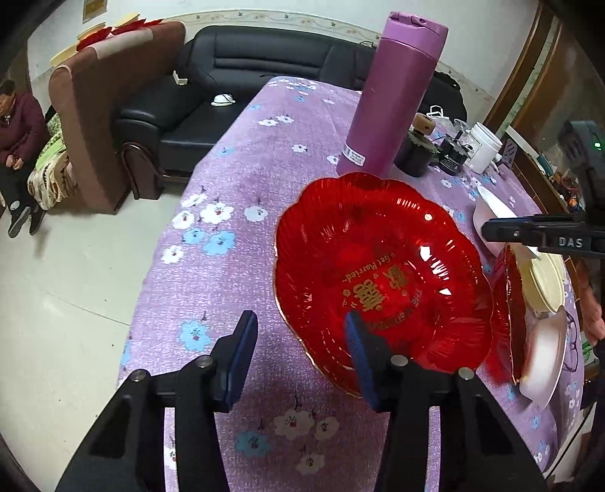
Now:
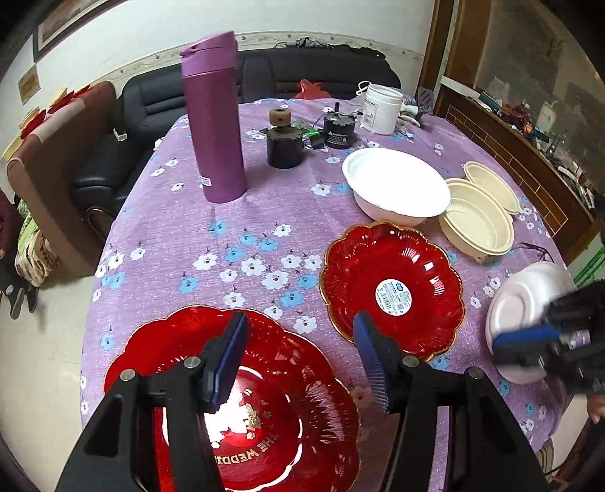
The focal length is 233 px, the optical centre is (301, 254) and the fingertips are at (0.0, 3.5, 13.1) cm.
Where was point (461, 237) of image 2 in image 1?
[536, 286]
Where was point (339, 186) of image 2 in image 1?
[459, 214]
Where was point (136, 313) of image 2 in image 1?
[255, 301]
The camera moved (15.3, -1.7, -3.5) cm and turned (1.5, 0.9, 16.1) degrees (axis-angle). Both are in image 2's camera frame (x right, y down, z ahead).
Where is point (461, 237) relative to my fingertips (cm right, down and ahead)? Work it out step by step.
Match in image 1: (536, 286)
Lens distortion: too large to triangulate
Estimated depth ≈ 24.5 cm
Right of the camera ≈ 20.4 cm
Down from the camera ≈ -2.3 cm
From the fingertips = (right, down, depth) − fingertips = (20.4, -2.3, 24.5) − (0.0, 3.5, 13.1) = (20.4, -5.8, 11.4) cm
Is that point where the fingertips would close? no
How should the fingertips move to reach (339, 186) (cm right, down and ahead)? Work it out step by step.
Match in image 1: (459, 214)
Lens distortion: too large to triangulate
Estimated depth ≈ 33.4 cm
Right of the camera ≈ 5.7 cm
Down from the camera ≈ -10.2 cm
From the fingertips = (right, down, depth) − fingertips = (5.7, -10.2, 33.4) − (0.0, 3.5, 13.1) = (5.7, -13.7, 20.3) cm
Is that point where the fingertips would close? no
